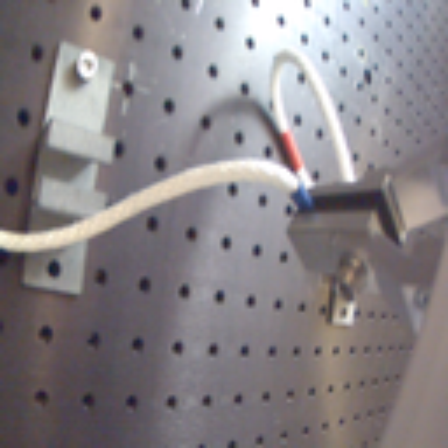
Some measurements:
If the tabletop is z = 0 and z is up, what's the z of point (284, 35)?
roughly 0.0 cm

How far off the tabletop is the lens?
roughly 17.5 cm

